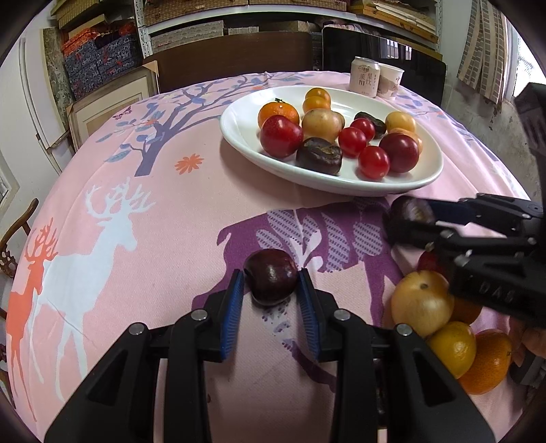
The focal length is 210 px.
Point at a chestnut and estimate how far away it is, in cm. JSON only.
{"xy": [270, 270], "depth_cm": 11.1}
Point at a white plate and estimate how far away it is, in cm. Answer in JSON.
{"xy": [239, 117], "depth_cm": 22.3}
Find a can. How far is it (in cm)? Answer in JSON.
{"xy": [364, 70], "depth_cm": 31.3}
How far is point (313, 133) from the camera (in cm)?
19.0
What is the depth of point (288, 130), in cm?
16.6
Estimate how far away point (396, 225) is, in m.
0.13
